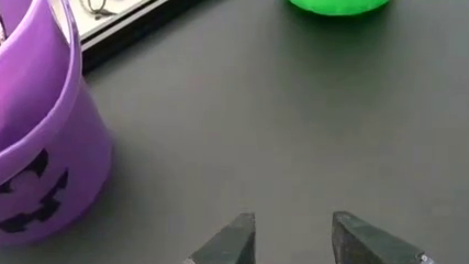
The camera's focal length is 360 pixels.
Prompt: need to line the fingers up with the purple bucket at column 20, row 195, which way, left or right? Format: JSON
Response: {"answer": "left"}

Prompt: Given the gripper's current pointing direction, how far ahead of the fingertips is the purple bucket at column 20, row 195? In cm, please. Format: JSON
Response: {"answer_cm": 6.7}

